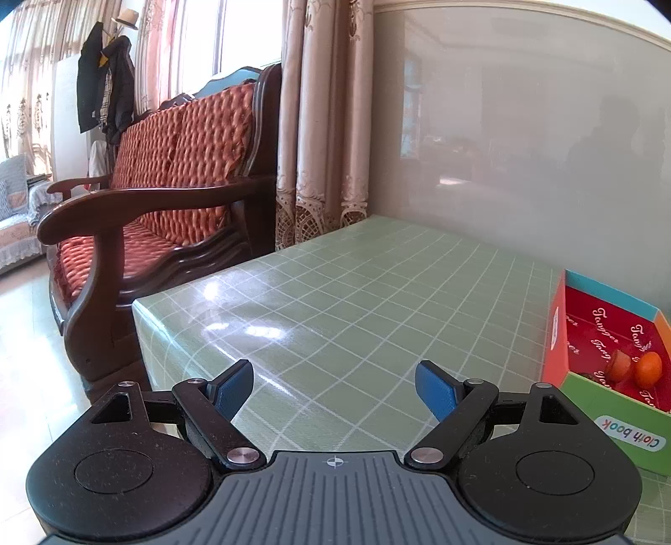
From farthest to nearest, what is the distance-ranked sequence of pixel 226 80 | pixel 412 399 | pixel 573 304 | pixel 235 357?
pixel 226 80, pixel 573 304, pixel 235 357, pixel 412 399

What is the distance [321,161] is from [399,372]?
0.511 m

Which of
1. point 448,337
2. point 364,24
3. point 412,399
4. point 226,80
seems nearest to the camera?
point 412,399

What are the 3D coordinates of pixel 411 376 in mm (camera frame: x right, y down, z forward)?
(60, 69, 235)

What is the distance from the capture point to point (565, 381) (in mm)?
155

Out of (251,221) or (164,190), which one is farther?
(251,221)

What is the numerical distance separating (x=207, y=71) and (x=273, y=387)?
1.492 m

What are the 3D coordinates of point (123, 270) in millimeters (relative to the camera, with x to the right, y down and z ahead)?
(-411, -37, 508)

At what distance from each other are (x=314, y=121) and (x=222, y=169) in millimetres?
310

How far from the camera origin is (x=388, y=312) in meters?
0.318

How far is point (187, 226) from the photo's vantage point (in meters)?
0.870

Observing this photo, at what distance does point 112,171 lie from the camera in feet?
5.300

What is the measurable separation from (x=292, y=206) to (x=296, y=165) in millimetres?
92

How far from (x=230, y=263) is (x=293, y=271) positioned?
40.7cm

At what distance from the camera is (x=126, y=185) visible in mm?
1287

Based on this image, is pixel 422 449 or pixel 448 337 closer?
pixel 422 449

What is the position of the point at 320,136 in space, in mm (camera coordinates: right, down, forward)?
(-30, -314, 593)

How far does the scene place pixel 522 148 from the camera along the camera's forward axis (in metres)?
0.469

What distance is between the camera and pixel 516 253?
544 millimetres

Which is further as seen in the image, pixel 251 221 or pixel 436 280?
pixel 251 221

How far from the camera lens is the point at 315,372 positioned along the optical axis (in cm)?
23.4

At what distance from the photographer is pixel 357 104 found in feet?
1.891

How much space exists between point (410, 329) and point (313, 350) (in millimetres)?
97
